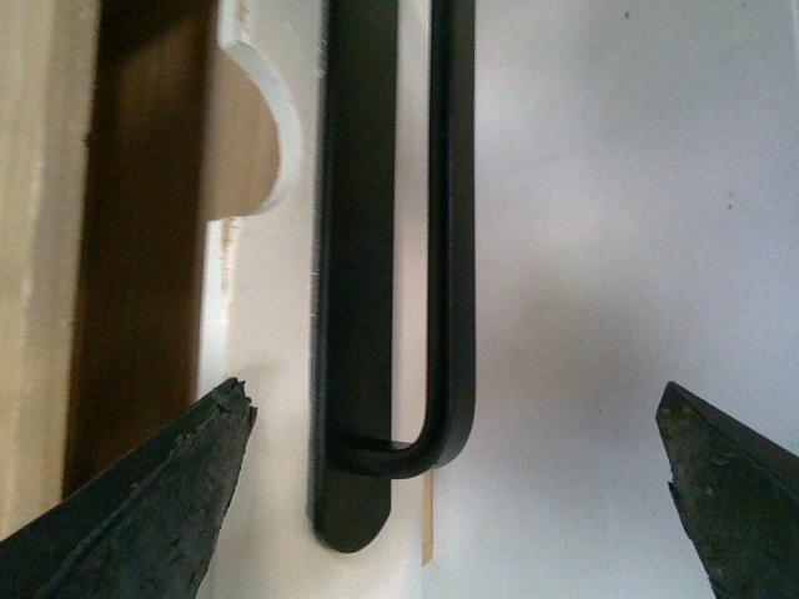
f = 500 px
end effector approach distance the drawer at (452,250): 1.3 cm
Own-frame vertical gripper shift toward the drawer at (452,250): up
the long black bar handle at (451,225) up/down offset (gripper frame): 3.1 cm up
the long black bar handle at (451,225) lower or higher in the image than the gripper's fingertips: higher
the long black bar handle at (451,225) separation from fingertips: 3.5 cm
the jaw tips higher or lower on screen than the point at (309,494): higher
